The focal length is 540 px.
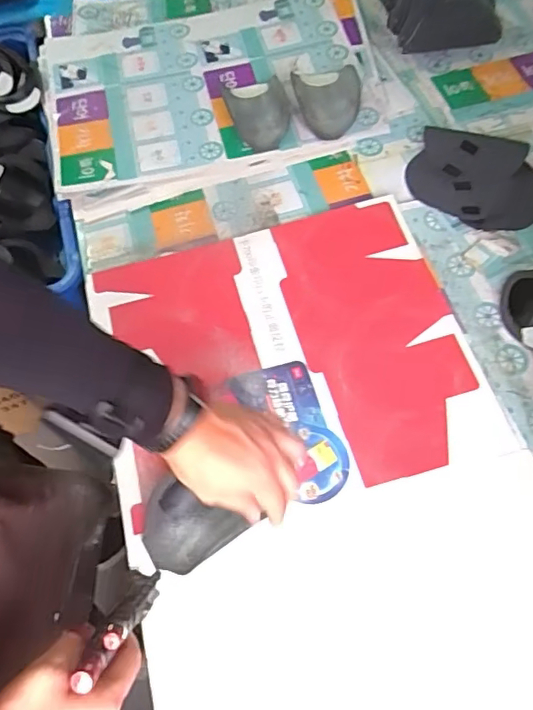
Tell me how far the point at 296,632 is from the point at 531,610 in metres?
0.258

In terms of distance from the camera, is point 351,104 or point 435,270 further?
point 351,104

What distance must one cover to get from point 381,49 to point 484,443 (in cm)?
73.8

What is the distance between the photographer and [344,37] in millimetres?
985

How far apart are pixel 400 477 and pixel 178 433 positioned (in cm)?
31.4

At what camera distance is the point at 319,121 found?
88.3 cm

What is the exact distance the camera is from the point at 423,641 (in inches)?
23.46

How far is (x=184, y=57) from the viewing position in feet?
3.194

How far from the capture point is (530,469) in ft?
2.088

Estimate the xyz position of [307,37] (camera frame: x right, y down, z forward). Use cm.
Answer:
(7.7, -59.5, 98.7)

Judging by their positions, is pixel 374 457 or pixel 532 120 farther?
pixel 532 120

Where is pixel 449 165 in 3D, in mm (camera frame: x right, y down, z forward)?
(283, -293, 828)

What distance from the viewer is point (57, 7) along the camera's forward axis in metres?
1.066

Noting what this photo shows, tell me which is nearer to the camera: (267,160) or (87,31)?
(267,160)

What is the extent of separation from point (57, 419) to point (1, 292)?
0.125 metres

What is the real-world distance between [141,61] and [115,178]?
0.997 feet

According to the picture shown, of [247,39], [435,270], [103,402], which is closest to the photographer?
[103,402]

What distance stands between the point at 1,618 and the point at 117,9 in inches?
42.97

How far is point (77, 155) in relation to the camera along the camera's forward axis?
0.862 meters

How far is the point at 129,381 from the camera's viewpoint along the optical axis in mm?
412

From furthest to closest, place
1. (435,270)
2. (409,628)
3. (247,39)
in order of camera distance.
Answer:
(247,39) > (435,270) > (409,628)

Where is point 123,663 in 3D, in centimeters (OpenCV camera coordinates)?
(-10.7, 23.0, 40.8)

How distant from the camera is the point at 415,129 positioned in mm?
890
